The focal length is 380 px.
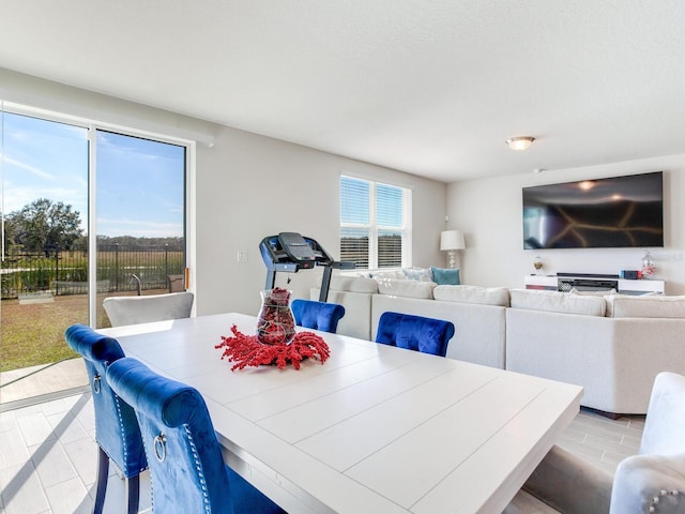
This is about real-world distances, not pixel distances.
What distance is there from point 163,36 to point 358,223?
11.9 feet

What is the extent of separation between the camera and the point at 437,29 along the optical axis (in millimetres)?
2180

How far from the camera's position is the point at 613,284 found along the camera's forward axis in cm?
539

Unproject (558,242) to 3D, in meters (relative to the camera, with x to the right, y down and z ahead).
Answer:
(3.42, -0.23, 5.97)

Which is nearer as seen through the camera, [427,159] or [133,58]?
[133,58]

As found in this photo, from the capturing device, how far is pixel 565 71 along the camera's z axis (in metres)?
2.68

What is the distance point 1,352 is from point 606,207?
7.16 m

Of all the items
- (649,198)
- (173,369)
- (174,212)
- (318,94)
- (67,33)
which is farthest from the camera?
(649,198)

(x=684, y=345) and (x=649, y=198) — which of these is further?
(x=649, y=198)

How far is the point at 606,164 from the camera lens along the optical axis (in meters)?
5.60

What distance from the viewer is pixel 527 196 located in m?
6.23

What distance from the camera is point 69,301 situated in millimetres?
3127

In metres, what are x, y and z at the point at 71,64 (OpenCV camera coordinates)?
(-1.89, -1.33, 2.62)

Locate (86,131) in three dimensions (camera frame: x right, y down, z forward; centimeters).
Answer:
(-216, -106, 318)

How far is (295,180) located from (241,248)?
1132 millimetres

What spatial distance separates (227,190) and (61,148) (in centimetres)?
141

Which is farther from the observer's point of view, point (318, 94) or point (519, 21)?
point (318, 94)

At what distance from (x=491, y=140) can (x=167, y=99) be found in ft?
11.3

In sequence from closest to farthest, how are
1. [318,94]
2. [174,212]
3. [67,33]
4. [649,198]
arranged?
[67,33] < [318,94] < [174,212] < [649,198]

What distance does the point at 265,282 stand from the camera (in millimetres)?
3945

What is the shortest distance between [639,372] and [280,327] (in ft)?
8.55

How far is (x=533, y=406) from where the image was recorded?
3.56ft

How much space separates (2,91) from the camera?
8.63 feet
